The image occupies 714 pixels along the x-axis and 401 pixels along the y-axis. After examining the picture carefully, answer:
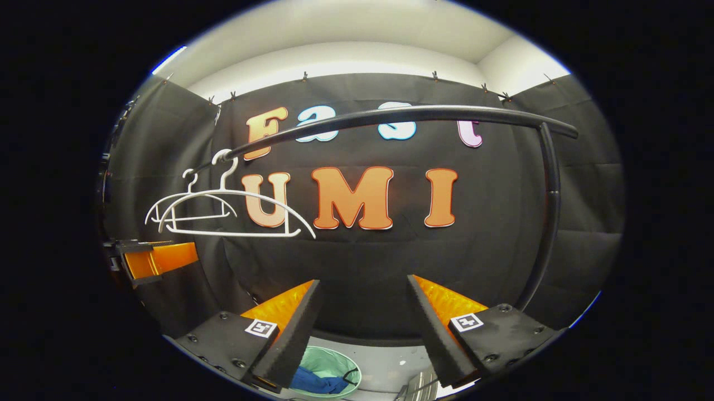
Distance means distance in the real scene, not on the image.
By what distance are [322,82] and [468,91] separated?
916mm

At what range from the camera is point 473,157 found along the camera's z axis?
0.767 meters

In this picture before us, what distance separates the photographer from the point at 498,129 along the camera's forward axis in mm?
714

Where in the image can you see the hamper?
[329,365]

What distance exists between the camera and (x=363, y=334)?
95.5 cm

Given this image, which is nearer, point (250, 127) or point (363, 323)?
point (250, 127)

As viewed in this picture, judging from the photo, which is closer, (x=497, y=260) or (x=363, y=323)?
(x=497, y=260)

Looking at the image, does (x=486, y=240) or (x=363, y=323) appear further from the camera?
(x=363, y=323)

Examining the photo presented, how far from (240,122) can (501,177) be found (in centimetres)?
151.0

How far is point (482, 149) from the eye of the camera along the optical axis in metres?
0.753

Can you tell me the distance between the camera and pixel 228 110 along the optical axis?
0.712 metres

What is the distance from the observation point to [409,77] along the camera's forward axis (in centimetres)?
77.6

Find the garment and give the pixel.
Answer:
[315, 383]

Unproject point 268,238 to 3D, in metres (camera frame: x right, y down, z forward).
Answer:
(-0.481, 0.200, 0.849)

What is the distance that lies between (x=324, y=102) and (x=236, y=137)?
543 mm

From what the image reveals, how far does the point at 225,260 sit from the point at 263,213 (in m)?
0.467

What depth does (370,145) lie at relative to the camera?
2.717 ft

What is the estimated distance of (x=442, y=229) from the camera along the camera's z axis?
2.691ft

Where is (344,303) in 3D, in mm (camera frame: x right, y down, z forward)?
(-84, 668, 914)
